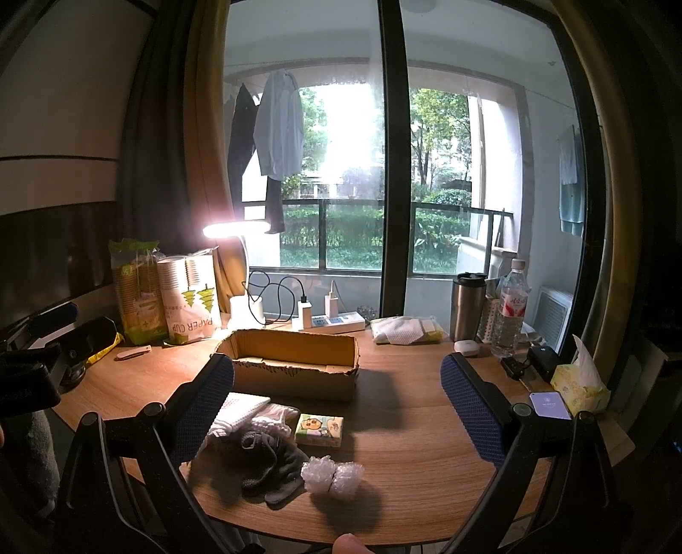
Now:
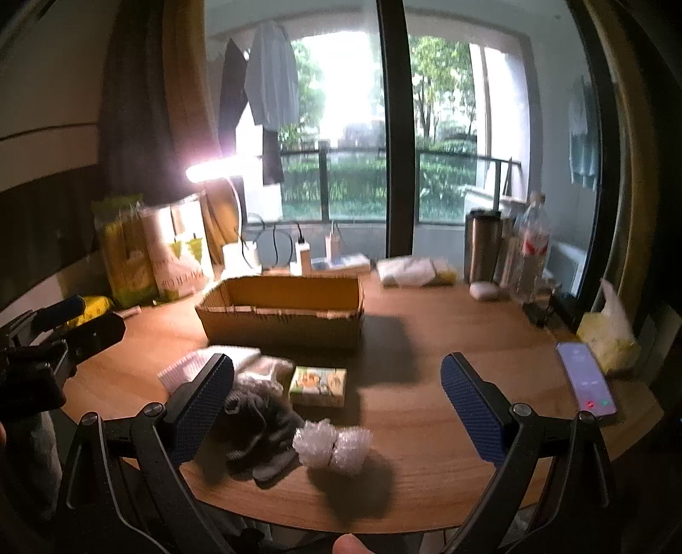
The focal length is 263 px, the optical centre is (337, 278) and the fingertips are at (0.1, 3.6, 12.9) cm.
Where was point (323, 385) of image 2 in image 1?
[324, 429]
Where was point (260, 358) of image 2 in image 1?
[270, 405]
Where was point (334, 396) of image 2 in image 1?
[333, 437]
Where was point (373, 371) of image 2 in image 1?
[365, 419]
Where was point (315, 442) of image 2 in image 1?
[319, 473]
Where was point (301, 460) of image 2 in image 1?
[306, 487]
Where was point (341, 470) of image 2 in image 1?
[339, 495]
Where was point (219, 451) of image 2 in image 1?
[235, 479]
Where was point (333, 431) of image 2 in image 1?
[333, 464]
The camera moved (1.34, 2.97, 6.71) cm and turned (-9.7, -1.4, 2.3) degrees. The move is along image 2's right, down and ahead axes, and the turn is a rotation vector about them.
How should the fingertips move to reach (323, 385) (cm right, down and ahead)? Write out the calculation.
Match in image 1: (324, 429)
Lens distortion: noticeable, but triangulation still works here
Corrected for the turn = (324, 429) rotated by (9.7, 1.4, -2.3) degrees = (336, 375)
Parallax in x = 336 - 323 = 13 px
Pixels from centre = 336 - 337 = -1 px
Depth = (focal length * move right - pixels from centre * move ahead) / parallax = (263 * 1.34 - (-1) * 6.71) / 13 = (352.42 - (-6.71)) / 13 = 359.13 / 13 = 27.6 cm
Right of the camera ≈ -1.5 cm
Down from the camera ≈ 12.0 cm
From the fingertips = (right, down, depth) - fingertips = (-1.5, 12.0, 27.6) - (0.1, 3.6, 12.9) = (-1.6, 8.4, 14.7) cm
Is that point where the fingertips would close? no
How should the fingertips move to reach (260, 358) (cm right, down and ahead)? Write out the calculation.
Match in image 1: (270, 405)
Lens distortion: too large to triangulate
Estimated depth ≈ 31.9 cm
Right of the camera ≈ -10.0 cm
Down from the camera ≈ 10.3 cm
From the fingertips = (right, down, depth) - fingertips = (-10.0, 10.3, 31.9) - (0.1, 3.6, 12.9) = (-10.1, 6.7, 19.0) cm
Is that point where the fingertips would close? no
